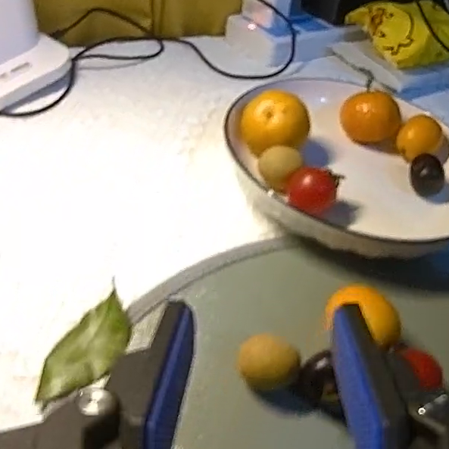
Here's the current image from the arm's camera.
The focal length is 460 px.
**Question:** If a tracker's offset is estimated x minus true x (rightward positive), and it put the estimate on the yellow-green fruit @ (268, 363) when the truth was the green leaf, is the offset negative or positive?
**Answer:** positive

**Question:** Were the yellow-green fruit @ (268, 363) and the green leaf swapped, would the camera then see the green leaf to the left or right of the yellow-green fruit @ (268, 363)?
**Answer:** right

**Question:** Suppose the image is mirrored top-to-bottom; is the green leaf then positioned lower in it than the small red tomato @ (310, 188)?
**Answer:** no

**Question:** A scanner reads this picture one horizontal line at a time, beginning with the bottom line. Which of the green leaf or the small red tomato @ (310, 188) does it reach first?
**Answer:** the green leaf

